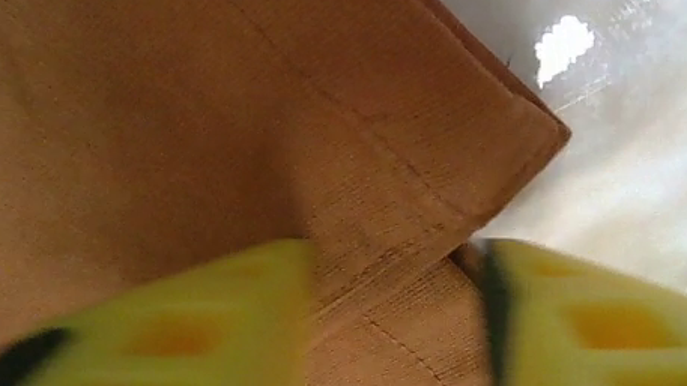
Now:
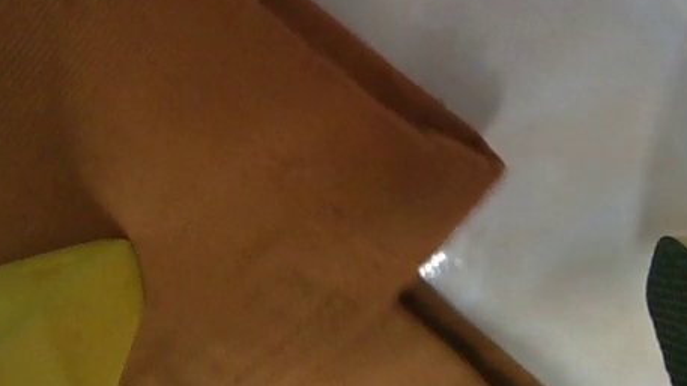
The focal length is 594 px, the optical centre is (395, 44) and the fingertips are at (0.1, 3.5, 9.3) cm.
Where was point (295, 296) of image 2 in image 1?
[353, 249]
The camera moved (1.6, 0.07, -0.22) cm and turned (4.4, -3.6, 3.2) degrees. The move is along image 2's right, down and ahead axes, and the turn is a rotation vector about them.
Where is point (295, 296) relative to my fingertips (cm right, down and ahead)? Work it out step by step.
Match in image 1: (353, 249)
Lens distortion: small
With the camera's turn undone = (353, 249) rotated by (-4.4, 3.6, -3.2) degrees = (403, 302)
Disparity in x = 403 - 295 = 108 px
Pixels from centre = 403 - 395 = 8 px
Depth = (focal length × move right - pixels from centre × move ahead) / disparity = (594 × 1.6 - 8 × (-0.22)) / 108 = (950.4 - (-1.76)) / 108 = 952.16 / 108 = 8.8 cm
Right of the camera = (x - centre x) × depth / focal length = (295 - 395) × 8.8 / 594 = -1.5 cm
Down from the camera = (y - centre y) × depth / focal length = (296 - 44) × 8.8 / 594 = 3.7 cm
Offset = (right, down, depth) - fingertips = (-1.5, 3.7, 8.8) - (0.1, 3.5, 9.3) = (-1.6, 0.2, -0.5) cm
Between the fingers? yes
